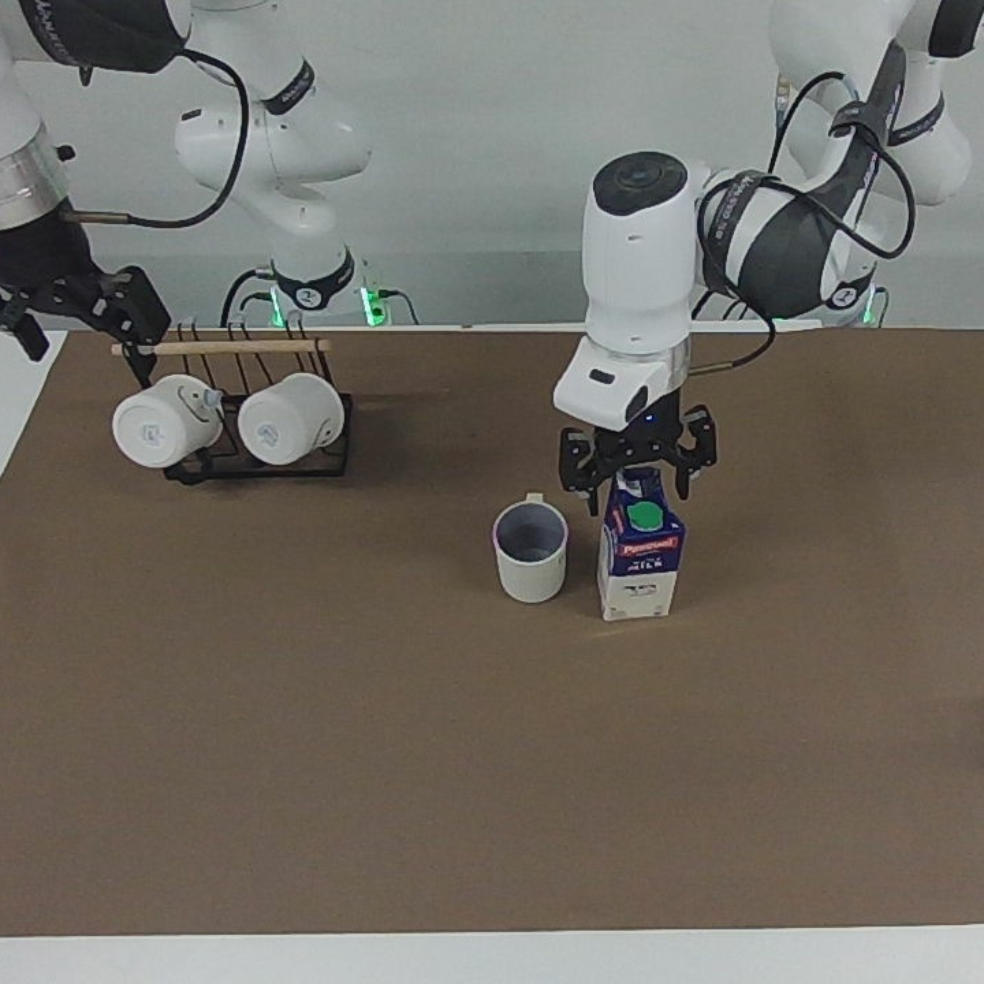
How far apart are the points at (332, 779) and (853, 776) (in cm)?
53.6
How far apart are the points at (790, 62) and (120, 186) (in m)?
1.516
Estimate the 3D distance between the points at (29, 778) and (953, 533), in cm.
106.7
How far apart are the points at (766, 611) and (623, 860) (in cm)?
32.3
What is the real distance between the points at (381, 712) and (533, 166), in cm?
122.6
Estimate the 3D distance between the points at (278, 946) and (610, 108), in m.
1.479
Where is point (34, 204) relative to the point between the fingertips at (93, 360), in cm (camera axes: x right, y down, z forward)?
5.4, -7.7, -15.9
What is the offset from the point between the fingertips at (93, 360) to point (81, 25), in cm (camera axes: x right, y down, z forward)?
10.4, -17.6, -19.1
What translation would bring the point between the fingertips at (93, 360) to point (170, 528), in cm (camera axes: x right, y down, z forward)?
-9.2, 15.5, 32.0
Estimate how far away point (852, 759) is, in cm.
88.0
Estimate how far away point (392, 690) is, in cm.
91.5
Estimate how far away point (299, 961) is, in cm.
76.4
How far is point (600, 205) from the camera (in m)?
0.600
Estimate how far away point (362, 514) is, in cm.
104.7
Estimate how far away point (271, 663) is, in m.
0.928
